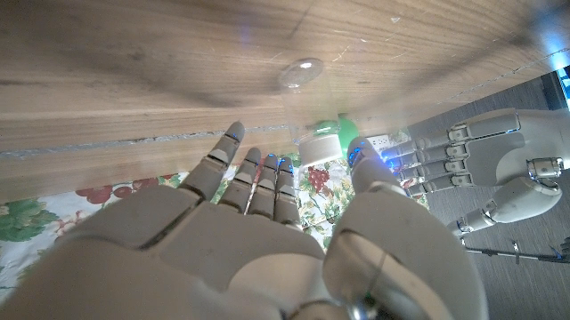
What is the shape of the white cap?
The white cap is shaped like a short cylinder.
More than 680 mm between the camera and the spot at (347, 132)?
no
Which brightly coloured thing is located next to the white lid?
A green object
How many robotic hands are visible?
Two robotic hands
